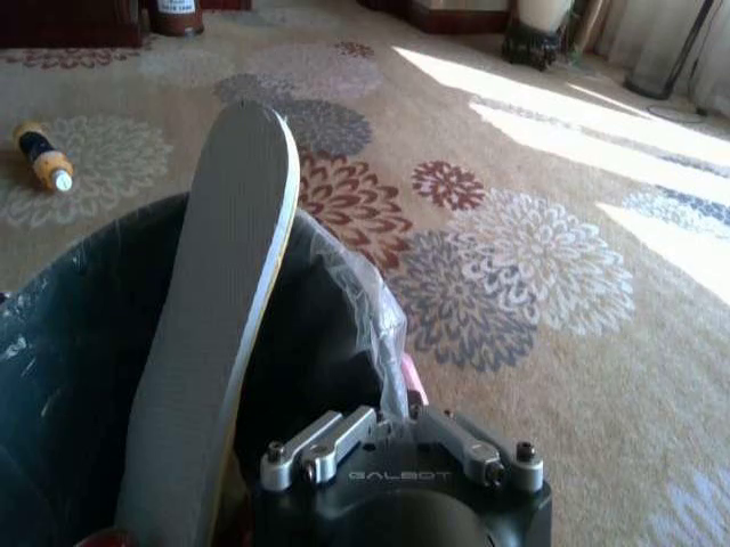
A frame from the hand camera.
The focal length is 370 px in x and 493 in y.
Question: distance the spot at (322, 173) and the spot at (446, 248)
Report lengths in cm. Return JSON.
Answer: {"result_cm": 38.3}

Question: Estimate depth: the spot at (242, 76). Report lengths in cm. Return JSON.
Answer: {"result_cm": 140.4}

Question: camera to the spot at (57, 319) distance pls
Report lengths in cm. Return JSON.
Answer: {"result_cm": 21.3}

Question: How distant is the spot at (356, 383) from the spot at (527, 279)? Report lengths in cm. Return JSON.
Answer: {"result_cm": 75.4}

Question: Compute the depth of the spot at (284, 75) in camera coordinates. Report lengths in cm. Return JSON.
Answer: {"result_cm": 146.8}

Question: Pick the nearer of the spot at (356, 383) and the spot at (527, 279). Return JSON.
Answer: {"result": "spot at (356, 383)"}

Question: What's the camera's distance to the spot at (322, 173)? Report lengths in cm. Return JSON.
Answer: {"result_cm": 102.5}

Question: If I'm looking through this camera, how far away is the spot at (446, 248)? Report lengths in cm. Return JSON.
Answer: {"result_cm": 87.3}

